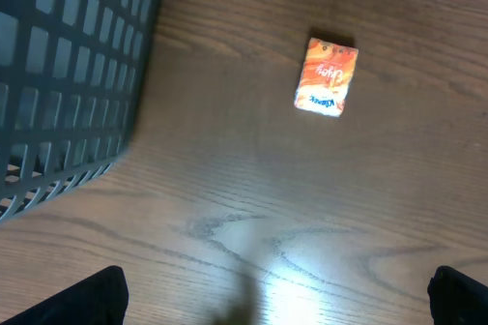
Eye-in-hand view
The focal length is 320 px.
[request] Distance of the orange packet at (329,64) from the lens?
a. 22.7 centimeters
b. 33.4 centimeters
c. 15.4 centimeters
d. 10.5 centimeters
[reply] b.
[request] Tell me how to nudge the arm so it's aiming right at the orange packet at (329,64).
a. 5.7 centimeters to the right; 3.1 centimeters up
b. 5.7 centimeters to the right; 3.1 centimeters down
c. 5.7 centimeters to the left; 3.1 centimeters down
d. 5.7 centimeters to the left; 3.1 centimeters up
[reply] a.
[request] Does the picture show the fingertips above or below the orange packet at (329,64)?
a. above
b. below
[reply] b.
